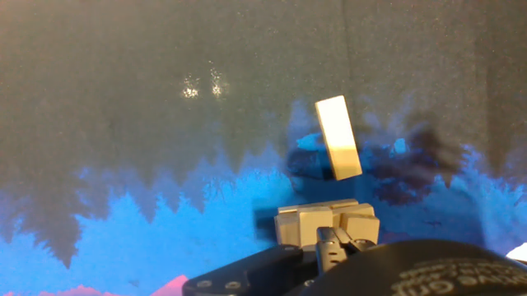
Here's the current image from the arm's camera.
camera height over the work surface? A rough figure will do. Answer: 351 mm
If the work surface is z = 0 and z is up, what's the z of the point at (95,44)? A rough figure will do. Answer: 0 mm
